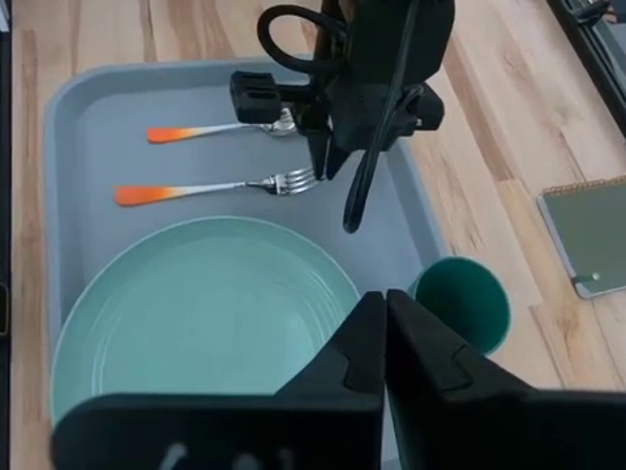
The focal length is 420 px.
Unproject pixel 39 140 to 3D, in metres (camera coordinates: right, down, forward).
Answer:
(-0.281, -0.097, 0.445)

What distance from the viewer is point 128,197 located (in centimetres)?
42.7

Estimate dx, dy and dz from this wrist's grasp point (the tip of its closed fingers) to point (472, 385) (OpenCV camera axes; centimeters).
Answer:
(0.5, 0.3, -5.0)

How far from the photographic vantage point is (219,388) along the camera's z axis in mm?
364

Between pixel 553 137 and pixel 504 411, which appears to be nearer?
pixel 504 411

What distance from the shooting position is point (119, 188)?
0.430m

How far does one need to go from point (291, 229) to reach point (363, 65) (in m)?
0.214

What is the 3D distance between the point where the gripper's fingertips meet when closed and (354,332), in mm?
32

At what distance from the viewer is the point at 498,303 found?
324 millimetres

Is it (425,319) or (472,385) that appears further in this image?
(425,319)

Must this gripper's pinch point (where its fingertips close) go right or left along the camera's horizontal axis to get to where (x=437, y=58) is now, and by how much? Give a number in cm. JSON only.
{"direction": "right", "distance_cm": 6.0}

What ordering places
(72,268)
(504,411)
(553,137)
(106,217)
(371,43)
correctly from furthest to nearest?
1. (553,137)
2. (106,217)
3. (72,268)
4. (371,43)
5. (504,411)

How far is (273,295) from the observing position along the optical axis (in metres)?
0.400

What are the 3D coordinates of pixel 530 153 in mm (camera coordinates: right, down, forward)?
(280, -105, 518)

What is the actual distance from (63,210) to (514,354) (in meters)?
0.462

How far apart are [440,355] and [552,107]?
0.611m

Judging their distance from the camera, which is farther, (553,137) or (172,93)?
(553,137)

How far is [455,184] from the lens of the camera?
0.486 meters

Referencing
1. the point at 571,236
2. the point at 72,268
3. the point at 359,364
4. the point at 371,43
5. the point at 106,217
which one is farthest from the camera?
the point at 571,236

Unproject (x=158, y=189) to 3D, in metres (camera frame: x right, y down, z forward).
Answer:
(-0.156, -0.046, 0.433)

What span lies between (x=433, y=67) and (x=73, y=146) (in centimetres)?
37.0

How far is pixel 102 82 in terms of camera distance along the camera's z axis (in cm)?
46.7

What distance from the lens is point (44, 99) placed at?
1.526 feet

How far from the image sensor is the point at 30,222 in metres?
0.409

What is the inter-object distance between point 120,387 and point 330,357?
337 millimetres

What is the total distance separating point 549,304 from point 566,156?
212 mm

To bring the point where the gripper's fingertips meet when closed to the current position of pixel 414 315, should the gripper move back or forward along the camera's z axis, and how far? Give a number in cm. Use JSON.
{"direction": "back", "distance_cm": 2.2}
